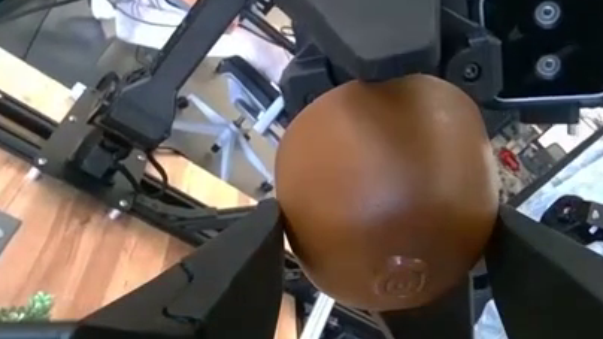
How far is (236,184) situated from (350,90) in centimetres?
239.6

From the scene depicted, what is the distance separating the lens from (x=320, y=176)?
95 mm

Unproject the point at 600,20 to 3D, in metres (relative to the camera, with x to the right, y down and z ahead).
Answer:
(0.102, -0.051, 0.154)

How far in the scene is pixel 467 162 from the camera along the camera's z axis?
9.4cm

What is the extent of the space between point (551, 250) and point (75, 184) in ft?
2.111

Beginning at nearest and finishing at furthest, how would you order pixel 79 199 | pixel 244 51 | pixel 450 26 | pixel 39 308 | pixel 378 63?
pixel 378 63, pixel 450 26, pixel 39 308, pixel 79 199, pixel 244 51

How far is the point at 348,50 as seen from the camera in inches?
3.05

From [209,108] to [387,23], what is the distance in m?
2.575

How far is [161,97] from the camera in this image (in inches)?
23.28

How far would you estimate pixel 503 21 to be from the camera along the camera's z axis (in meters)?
0.164

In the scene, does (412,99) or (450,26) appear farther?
(450,26)

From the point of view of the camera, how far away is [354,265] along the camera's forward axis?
0.092 metres

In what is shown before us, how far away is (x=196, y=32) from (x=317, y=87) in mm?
422

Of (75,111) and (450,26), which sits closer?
(450,26)

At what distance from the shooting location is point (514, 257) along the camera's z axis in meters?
0.087

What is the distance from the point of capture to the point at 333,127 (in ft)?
0.315

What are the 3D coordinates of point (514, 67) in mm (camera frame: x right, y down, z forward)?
(78, -37, 169)

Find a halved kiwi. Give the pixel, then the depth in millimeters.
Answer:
(385,199), 89 millimeters
